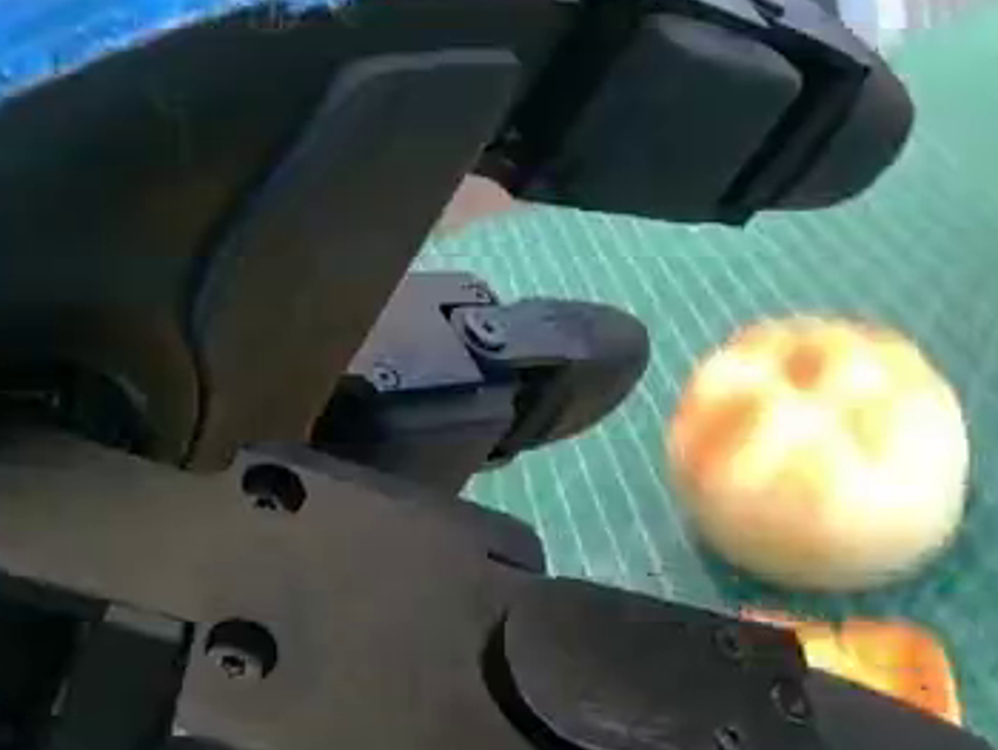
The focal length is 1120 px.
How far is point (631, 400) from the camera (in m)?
0.384
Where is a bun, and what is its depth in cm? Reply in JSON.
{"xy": [822, 446], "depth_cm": 28.1}
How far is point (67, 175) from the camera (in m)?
0.057
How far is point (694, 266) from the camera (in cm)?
43.5
